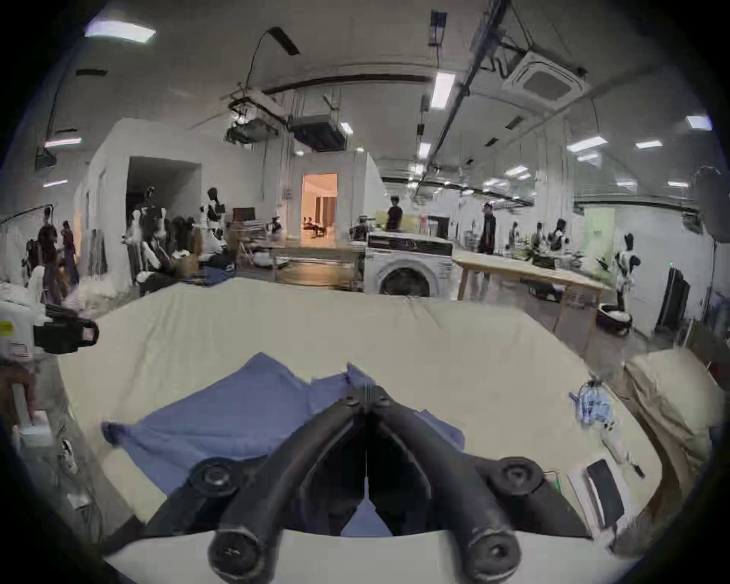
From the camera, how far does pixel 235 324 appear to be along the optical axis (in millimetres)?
656

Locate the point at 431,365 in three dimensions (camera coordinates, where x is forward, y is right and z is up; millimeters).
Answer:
(540, 178, -195)

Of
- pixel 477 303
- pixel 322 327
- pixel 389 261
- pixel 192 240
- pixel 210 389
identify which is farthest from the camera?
pixel 192 240

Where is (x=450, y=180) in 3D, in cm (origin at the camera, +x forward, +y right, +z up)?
(675.6, 309.1, 402.2)

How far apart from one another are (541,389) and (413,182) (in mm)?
7887

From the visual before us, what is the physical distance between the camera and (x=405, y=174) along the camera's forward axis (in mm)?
6921

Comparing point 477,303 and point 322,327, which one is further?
point 477,303

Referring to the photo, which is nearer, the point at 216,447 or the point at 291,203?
the point at 216,447

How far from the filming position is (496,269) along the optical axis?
1.271 m

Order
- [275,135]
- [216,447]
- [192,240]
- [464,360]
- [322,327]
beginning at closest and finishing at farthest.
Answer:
[216,447] → [464,360] → [322,327] → [192,240] → [275,135]

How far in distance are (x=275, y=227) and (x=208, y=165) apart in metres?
2.630

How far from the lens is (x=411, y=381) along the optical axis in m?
0.475

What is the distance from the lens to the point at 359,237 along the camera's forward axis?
2.800 metres

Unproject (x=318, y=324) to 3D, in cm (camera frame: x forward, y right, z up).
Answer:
(72.9, -16.1, -11.1)

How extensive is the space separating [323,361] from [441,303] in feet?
2.271

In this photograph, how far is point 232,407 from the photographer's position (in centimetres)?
33.2

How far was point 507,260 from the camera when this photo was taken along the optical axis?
65.52 inches

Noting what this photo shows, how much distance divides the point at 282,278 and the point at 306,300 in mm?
971

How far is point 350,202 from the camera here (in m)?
5.972

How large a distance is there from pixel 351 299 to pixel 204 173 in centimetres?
517.3

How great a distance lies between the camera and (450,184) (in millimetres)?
6814

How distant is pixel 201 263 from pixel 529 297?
6036 mm

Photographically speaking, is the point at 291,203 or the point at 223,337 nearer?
the point at 223,337
